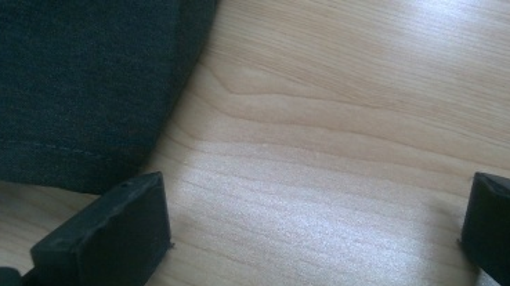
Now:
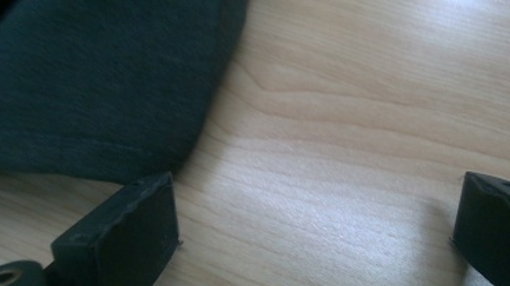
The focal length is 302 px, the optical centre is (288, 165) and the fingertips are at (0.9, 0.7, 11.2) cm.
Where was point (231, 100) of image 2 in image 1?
[196, 102]
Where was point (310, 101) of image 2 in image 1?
[277, 104]
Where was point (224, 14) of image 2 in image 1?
[186, 15]
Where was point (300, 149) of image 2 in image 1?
[265, 153]
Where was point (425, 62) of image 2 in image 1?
[395, 66]
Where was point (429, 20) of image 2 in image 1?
[399, 24]
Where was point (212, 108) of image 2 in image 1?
[175, 111]
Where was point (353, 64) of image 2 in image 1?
[322, 67]
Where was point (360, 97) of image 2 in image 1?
[328, 100]
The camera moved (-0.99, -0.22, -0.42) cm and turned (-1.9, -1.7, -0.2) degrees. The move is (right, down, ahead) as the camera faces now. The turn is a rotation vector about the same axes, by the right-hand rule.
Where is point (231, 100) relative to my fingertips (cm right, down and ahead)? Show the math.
Same point in image 1: (196, 102)
Lens distortion: small
With the camera's turn undone = (196, 102) rotated by (1.9, 1.7, 0.2) degrees = (205, 92)
Shift in x = 205 - 231 = -26 px
Pixels from centre = 205 - 288 = -83 px
Depth = (focal length * move right - pixels from centre * move ahead) / shift = (302 * (-0.99) - (-83) * (-0.42)) / (-26) = (-298.98 - 34.86) / (-26) = -333.84 / (-26) = 12.8 cm
Right of the camera = (x - centre x) * depth / focal length = (231 - 288) * 12.8 / 302 = -2.4 cm
Down from the camera = (y - centre y) * depth / focal length = (100 - 165) * 12.8 / 302 = -2.8 cm
Offset = (right, down, depth) - fingertips = (-2.4, -2.8, 12.8) - (0.9, 0.7, 11.2) = (-3.3, -3.5, 1.6) cm
If I closed now, would that point be between the fingertips? no
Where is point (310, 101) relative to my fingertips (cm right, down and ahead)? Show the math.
Same point in image 1: (277, 104)
Lens distortion: small
With the camera's turn undone = (277, 104) rotated by (1.9, 1.7, 0.2) degrees = (286, 94)
Shift in x = 286 - 310 = -24 px
Pixels from centre = 286 - 288 = -2 px
Depth = (focal length * move right - pixels from centre * move ahead) / shift = (302 * (-0.99) - (-2) * (-0.42)) / (-24) = (-298.98 - 0.84) / (-24) = -299.82 / (-24) = 12.5 cm
Right of the camera = (x - centre x) * depth / focal length = (310 - 288) * 12.5 / 302 = 0.9 cm
Down from the camera = (y - centre y) * depth / focal length = (101 - 165) * 12.5 / 302 = -2.6 cm
Offset = (right, down, depth) - fingertips = (0.9, -2.6, 12.5) - (0.9, 0.7, 11.2) = (0.0, -3.3, 1.3) cm
If I closed now, would that point be between the fingertips? no
